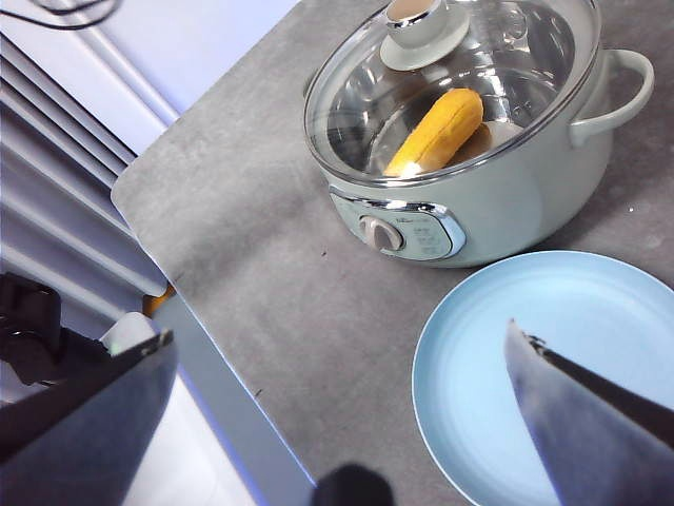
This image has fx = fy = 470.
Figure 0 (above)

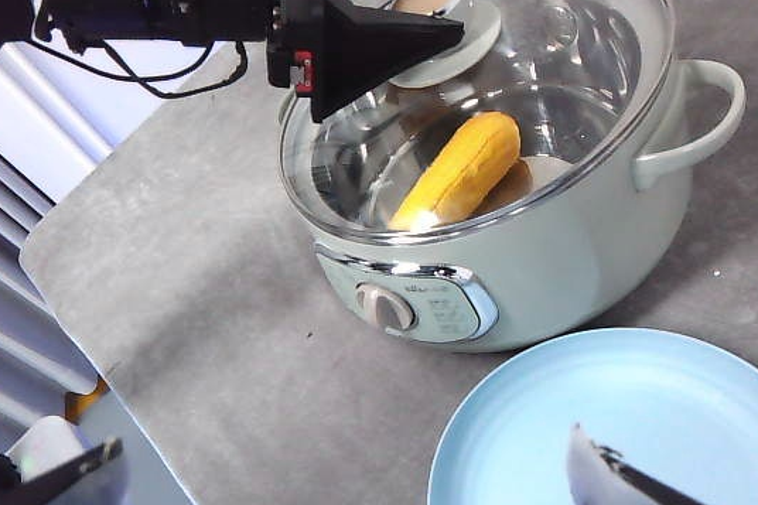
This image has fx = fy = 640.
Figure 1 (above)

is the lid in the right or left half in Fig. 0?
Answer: right
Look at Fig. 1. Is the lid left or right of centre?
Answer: right
